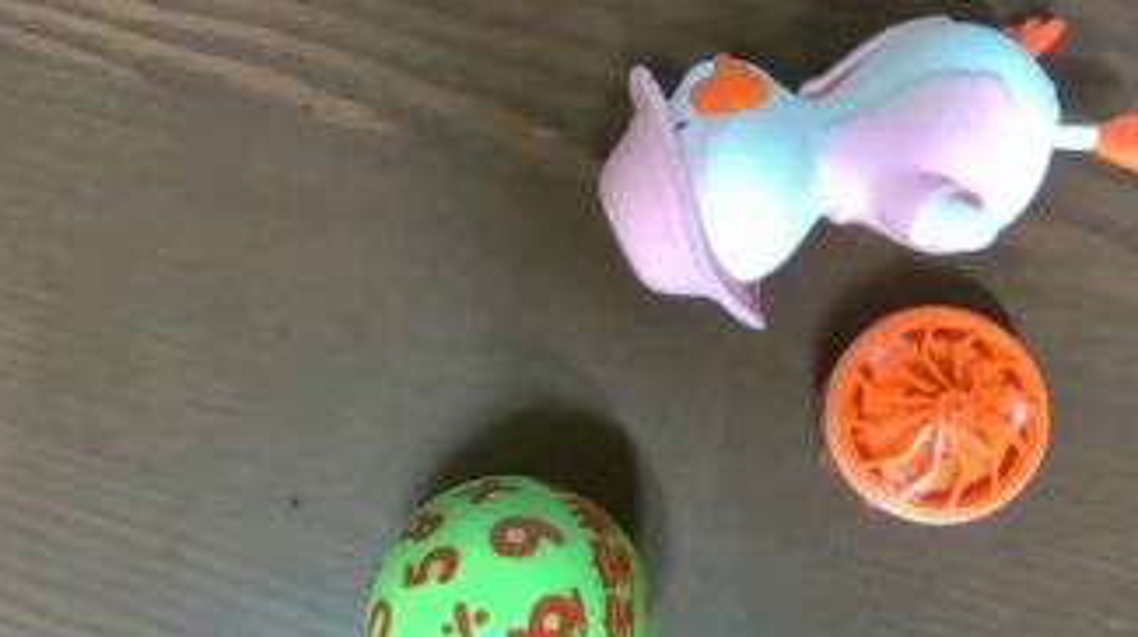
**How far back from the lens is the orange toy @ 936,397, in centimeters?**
Maybe 26.9 centimeters.

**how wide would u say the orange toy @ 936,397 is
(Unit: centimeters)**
Maybe 5.2 centimeters.

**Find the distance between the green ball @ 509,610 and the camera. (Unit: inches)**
Approximately 9.3 inches.

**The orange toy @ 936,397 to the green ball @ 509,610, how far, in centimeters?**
Close to 11.6 centimeters.

